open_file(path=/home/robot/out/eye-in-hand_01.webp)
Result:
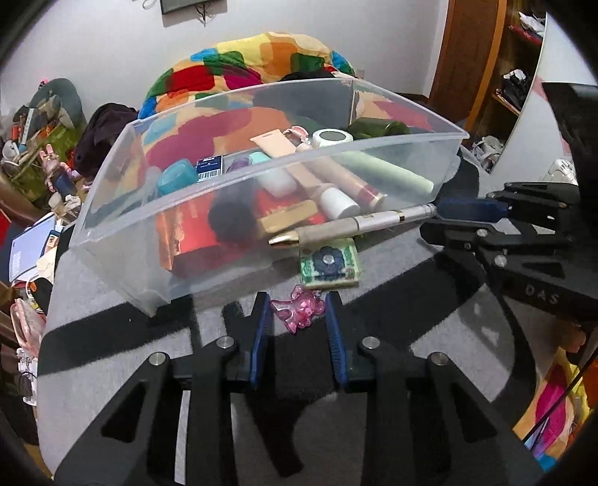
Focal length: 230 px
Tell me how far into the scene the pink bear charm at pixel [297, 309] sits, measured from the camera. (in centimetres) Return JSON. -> {"answer_cm": 12.5}
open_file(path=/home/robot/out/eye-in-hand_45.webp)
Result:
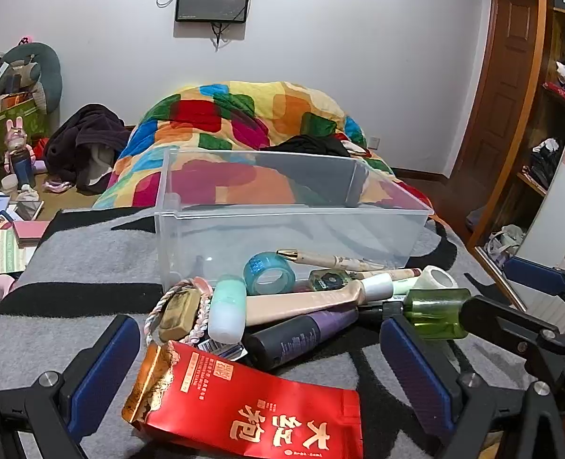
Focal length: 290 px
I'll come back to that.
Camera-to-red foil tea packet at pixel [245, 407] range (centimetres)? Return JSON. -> {"answer_cm": 13.5}
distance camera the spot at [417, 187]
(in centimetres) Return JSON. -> {"answer_cm": 218.3}
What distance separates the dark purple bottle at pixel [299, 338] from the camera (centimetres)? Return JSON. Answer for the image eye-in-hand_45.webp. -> {"answer_cm": 17.5}
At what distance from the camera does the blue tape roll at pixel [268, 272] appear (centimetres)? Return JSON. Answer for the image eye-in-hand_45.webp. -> {"answer_cm": 22.0}
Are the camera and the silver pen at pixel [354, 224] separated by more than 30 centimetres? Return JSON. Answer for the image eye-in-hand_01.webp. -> {"answer": false}
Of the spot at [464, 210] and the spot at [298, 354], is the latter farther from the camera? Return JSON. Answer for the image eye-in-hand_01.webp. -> {"answer": false}
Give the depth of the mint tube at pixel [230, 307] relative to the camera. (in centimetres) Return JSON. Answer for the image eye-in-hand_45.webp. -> {"answer_cm": 18.4}
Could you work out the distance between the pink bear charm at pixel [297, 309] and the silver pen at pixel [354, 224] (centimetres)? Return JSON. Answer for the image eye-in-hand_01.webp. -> {"answer_cm": 6.0}
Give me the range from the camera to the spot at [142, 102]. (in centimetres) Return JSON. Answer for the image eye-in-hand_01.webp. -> {"answer_cm": 112.5}
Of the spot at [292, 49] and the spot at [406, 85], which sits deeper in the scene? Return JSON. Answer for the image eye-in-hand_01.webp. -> {"answer": "spot at [406, 85]"}
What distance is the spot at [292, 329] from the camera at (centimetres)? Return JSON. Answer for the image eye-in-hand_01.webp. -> {"answer_cm": 11.9}
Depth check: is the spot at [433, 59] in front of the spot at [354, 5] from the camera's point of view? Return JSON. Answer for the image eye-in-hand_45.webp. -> {"answer": false}
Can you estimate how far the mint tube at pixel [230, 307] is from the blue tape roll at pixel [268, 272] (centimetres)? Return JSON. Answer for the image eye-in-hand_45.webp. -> {"answer_cm": 4.7}
